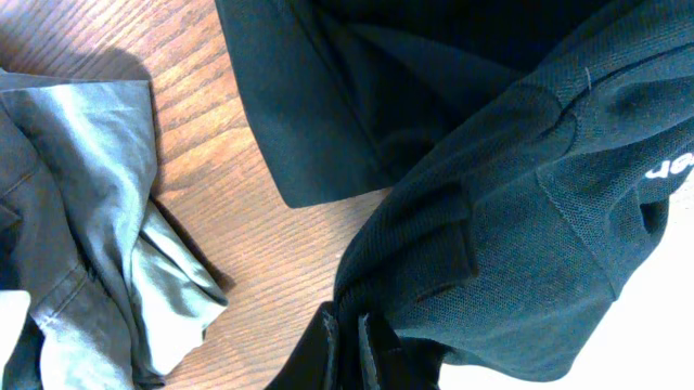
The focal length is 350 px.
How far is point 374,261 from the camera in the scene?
102 mm

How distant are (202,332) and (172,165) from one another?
0.11m

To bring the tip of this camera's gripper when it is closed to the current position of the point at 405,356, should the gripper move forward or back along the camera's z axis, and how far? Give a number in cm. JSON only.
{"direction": "back", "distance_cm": 3.2}

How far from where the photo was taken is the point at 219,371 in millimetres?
260

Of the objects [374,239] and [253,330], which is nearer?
[374,239]

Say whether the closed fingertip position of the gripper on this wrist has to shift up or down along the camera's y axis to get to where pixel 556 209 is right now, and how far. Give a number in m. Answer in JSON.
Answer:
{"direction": "up", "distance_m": 0.029}

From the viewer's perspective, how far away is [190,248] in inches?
9.36

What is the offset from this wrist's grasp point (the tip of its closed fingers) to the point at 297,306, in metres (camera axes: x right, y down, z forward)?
(-0.032, 0.037, 0.130)

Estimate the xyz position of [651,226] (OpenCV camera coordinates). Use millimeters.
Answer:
(130, 14, 151)

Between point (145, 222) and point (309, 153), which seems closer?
point (309, 153)

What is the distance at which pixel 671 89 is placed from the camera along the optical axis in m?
0.11

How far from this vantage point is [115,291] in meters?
0.21

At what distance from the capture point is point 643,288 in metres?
0.17

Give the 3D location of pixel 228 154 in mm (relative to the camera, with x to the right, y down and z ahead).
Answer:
(-73, -25, 211)

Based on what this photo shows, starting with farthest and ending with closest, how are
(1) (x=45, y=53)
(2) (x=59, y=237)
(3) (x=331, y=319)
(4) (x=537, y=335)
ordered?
(1) (x=45, y=53), (2) (x=59, y=237), (4) (x=537, y=335), (3) (x=331, y=319)

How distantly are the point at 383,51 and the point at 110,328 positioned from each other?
0.22m

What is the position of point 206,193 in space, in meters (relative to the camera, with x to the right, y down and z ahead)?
(-0.091, -0.001, 0.223)

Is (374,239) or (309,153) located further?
(309,153)

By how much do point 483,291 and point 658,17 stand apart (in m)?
0.10

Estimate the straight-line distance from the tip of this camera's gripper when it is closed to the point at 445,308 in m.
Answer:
0.04

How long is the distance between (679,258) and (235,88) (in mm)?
236

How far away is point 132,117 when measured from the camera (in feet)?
0.66

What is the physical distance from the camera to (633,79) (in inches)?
4.14

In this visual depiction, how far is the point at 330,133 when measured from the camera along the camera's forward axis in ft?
0.59

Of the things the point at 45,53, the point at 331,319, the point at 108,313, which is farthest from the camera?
the point at 45,53

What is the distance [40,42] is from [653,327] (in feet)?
1.29
